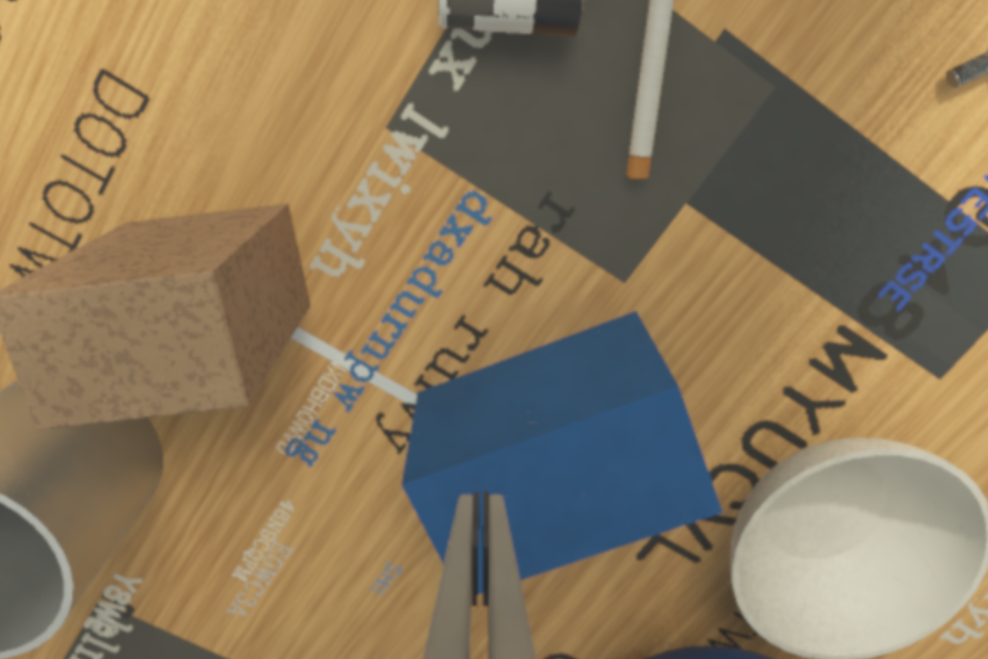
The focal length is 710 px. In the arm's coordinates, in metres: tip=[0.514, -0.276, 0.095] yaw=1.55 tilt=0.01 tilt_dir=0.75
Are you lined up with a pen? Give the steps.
Pen: pixel (654, 55)
Where the gripper would land: (480, 304)
Gap right in the image ~ 0.065 m
Gap up in the image ~ 0.105 m
Image right, in the arm's axes = (cos(yaw), sin(yaw)) = (cos(1.55), sin(1.55)) = (0.021, 1.000)
Image up, in the arm's axes = (-sin(yaw), cos(yaw)) = (-1.000, 0.021)
Move = gap right * image right + gap up * image up = 0.065 * (0.021, 1.000) + 0.105 * (-1.000, 0.021) = (-0.104, 0.067) m
Target = tip + move = (0.514, -0.276) + (-0.104, 0.067) = (0.410, -0.209) m
Length of the move = sqrt((-0.104)**2 + 0.067**2) = 0.124 m
Lined up (within 0.02 m)? 0.124 >= 0.02, so no
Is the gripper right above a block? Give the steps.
Block: pixel (561, 448)
Where the gripper would land: (480, 304)
Gap right in the image ~ 0.029 m
Gap up in the image ~ -0.027 m
Image right, in the arm's axes = (cos(yaw), sin(yaw)) = (cos(1.55), sin(1.55)) = (0.021, 1.000)
Image up, in the arm's axes = (-sin(yaw), cos(yaw)) = (-1.000, 0.021)
Move = gap right * image right + gap up * image up = 0.029 * (0.021, 1.000) + (-0.027) * (-1.000, 0.021) = (0.028, 0.028) m
Target = tip + move = (0.514, -0.276) + (0.028, 0.028) = (0.542, -0.248) m
Length of the move = sqrt(0.028**2 + 0.028**2) = 0.040 m
Lined up (within 0.02 m)? 0.040 >= 0.02, so no
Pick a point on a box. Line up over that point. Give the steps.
Box: pixel (155, 317)
Where the gripper would land: (480, 304)
Gap right in the image ~ -0.099 m
Gap up in the image ~ 0.030 m
Image right, in the arm's axes = (cos(yaw), sin(yaw)) = (cos(1.55), sin(1.55)) = (0.021, 1.000)
Image up, in the arm's axes = (-sin(yaw), cos(yaw)) = (-1.000, 0.021)
Move = gap right * image right + gap up * image up = -0.099 * (0.021, 1.000) + 0.030 * (-1.000, 0.021) = (-0.032, -0.098) m
Target = tip + move = (0.514, -0.276) + (-0.032, -0.098) = (0.482, -0.374) m
Length of the move = sqrt((-0.032)**2 + (-0.098)**2) = 0.103 m
Already lined up (within 0.02 m)? 0.103 >= 0.02, so no
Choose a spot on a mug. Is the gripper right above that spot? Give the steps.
Mug: pixel (48, 485)
Where the gripper would land: (480, 304)
Gap right in the image ~ -0.158 m
Gap up in the image ~ -0.046 m
Image right, in the arm's axes = (cos(yaw), sin(yaw)) = (cos(1.55), sin(1.55)) = (0.021, 1.000)
Image up, in the arm's axes = (-sin(yaw), cos(yaw)) = (-1.000, 0.021)
Move = gap right * image right + gap up * image up = -0.158 * (0.021, 1.000) + (-0.046) * (-1.000, 0.021) = (0.043, -0.159) m
Target = tip + move = (0.514, -0.276) + (0.043, -0.159) = (0.557, -0.435) m
Length of the move = sqrt(0.043**2 + (-0.159)**2) = 0.165 m
Lined up (within 0.02 m)? 0.165 >= 0.02, so no
